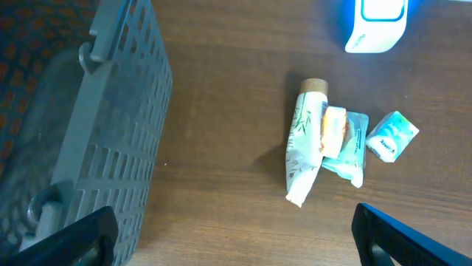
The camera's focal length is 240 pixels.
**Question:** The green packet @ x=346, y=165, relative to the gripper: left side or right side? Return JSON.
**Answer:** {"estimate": "right"}

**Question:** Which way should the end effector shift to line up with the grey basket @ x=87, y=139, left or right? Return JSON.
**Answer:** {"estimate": "left"}

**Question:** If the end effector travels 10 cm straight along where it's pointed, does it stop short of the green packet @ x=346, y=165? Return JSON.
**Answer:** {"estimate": true}

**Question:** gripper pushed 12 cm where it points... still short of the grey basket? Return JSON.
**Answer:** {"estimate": false}

